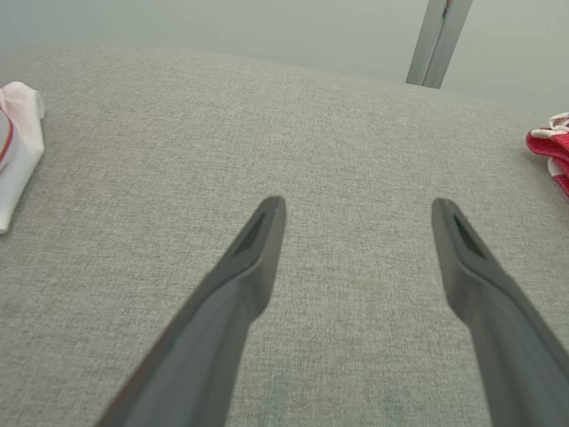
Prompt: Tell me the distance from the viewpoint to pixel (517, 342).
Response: approx. 6.0cm

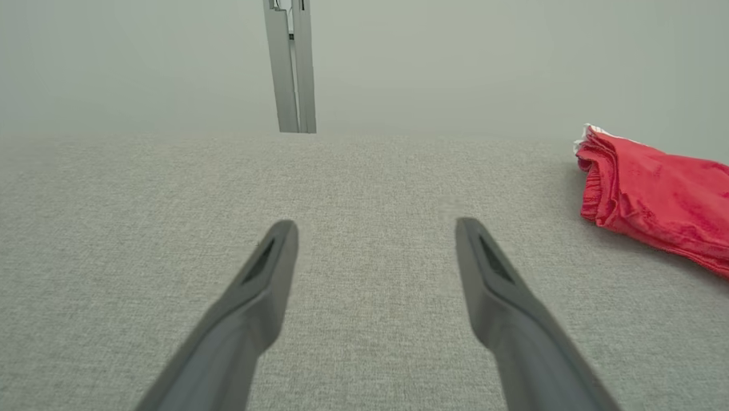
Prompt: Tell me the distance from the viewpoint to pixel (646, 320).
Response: approx. 23.9cm

